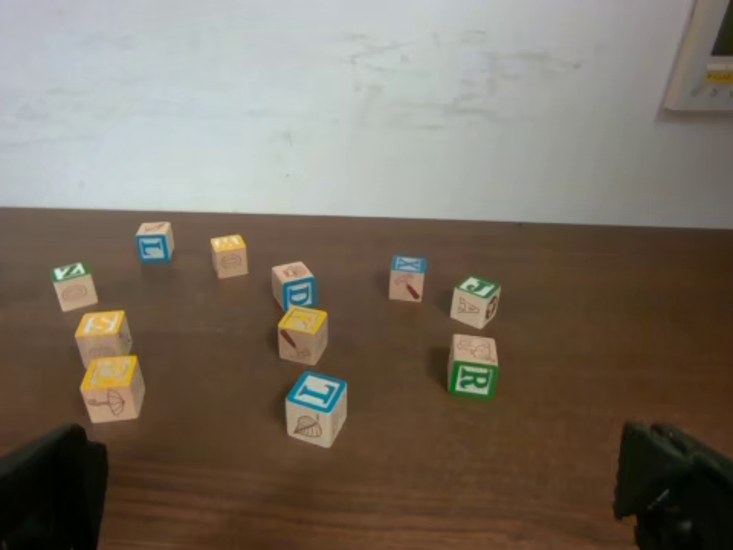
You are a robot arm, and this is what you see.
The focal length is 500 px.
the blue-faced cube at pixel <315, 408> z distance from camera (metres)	0.297
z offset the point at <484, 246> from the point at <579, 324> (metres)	0.130
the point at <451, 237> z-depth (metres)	0.596
